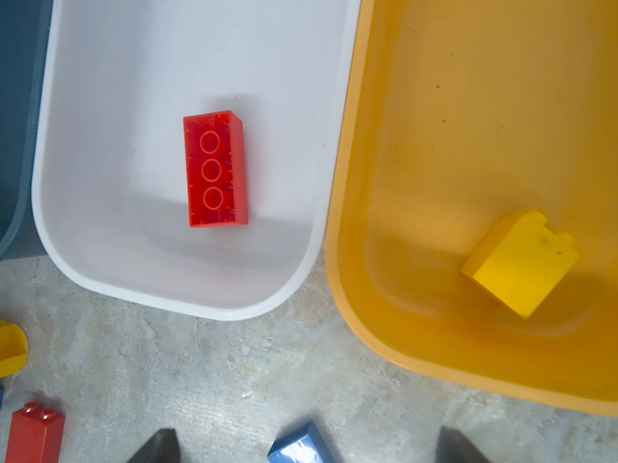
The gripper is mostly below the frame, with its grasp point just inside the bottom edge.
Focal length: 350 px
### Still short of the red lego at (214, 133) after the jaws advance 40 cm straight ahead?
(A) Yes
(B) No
B

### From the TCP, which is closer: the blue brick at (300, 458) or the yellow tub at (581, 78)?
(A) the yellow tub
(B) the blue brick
B

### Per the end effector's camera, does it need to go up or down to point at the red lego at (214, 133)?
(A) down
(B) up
B

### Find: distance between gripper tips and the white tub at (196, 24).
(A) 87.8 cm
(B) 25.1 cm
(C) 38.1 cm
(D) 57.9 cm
B

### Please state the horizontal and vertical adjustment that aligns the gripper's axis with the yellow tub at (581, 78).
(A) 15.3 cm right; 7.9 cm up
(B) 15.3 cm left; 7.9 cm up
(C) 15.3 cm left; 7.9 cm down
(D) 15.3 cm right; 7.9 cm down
A

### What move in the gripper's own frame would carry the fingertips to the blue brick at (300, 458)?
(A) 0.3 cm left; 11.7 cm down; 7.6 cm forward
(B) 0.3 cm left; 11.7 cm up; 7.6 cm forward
A

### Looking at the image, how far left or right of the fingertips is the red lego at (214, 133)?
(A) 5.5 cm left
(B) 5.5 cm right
A

